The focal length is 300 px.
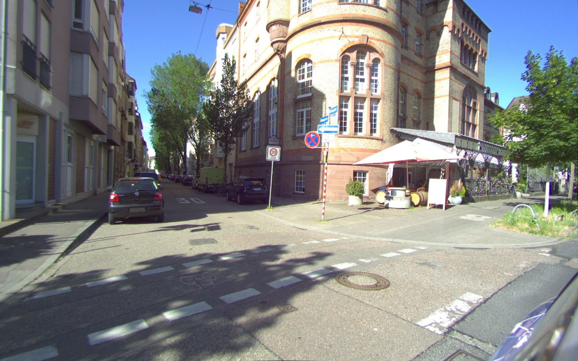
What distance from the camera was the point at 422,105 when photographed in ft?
85.0

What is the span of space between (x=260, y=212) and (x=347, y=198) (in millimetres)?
6815

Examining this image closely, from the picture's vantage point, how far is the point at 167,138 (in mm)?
64882

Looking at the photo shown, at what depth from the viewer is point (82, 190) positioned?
1640 cm

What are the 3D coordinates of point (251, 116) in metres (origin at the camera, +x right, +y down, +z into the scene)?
(-3.20, -5.58, 28.74)

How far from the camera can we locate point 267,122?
25.0m

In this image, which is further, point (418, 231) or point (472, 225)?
point (472, 225)

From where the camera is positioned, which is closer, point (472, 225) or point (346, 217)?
point (472, 225)

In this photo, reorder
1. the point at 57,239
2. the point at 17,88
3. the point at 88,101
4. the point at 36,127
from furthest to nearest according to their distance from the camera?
the point at 88,101
the point at 36,127
the point at 17,88
the point at 57,239

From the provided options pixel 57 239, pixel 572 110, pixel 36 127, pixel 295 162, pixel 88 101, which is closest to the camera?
pixel 57 239

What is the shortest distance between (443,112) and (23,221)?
2737cm

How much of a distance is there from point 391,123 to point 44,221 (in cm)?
1786

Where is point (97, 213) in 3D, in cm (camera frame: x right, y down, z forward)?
(-679, 126, 1079)

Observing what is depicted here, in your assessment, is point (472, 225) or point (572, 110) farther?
point (572, 110)

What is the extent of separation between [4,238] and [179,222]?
13.6 ft

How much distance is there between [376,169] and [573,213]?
8.94 m

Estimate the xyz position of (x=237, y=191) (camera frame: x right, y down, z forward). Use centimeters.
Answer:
(-281, 83, 1741)

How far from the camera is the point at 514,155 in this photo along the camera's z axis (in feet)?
44.2

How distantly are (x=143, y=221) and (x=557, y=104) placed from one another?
1546cm

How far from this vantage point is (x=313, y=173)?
1864 centimetres

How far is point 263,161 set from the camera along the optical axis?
25.4 meters

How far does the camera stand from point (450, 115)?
24.7 m

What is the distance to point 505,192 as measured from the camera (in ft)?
72.2
